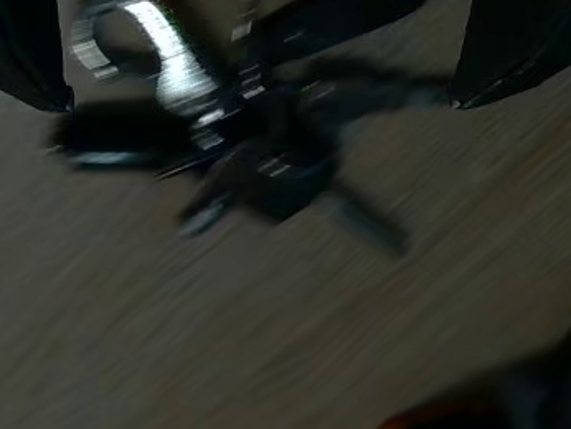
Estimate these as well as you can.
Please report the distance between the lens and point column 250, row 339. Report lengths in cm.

23.7 centimeters

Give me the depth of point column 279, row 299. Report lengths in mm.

224 millimeters

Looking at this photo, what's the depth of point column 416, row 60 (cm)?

16.8 centimeters

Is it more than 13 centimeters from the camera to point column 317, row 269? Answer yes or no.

yes

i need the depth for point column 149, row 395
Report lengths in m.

0.255 meters

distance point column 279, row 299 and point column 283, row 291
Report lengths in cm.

0.4 centimeters

